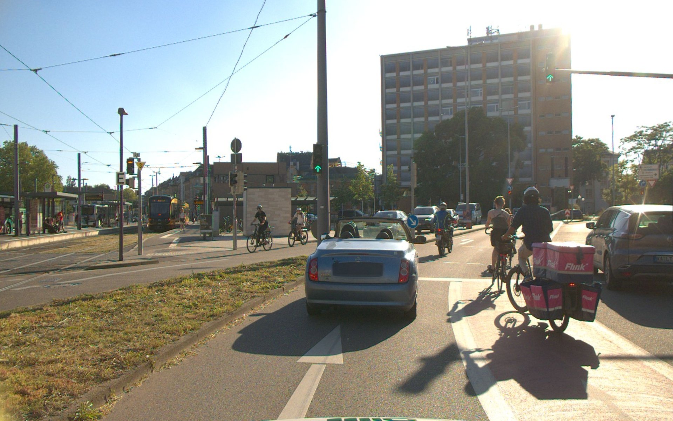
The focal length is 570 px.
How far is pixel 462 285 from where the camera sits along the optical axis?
11.8 metres

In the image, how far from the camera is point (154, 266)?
16574 mm

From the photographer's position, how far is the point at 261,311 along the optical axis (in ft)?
28.3

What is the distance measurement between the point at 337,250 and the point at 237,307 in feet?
5.73

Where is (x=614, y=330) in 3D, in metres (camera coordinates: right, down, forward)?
(3.61, 1.55, 7.49)

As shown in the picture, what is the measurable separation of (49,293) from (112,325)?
5.06 metres

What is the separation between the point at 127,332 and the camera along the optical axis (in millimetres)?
6437

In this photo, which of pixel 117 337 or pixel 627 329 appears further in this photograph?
pixel 627 329

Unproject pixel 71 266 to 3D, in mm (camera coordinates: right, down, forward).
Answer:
(-8573, 1777, 17937)

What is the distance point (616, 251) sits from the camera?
10.8 metres

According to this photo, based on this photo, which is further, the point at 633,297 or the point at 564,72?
the point at 564,72

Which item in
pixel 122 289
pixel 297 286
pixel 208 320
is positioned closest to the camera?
pixel 208 320

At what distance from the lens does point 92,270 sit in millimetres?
16367

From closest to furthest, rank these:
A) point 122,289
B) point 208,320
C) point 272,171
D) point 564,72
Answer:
point 208,320 < point 122,289 < point 564,72 < point 272,171

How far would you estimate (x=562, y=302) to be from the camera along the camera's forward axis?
7008 mm

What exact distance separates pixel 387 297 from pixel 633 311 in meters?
4.21

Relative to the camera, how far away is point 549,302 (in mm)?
7007

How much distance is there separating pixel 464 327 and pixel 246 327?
2.88 metres

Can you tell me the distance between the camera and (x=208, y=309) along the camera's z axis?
7.98 m

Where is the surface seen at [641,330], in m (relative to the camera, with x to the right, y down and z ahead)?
(3.95, 1.55, 7.47)

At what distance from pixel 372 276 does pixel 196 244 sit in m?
20.3

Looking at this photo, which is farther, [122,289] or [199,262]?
[199,262]

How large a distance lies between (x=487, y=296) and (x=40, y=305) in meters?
7.42
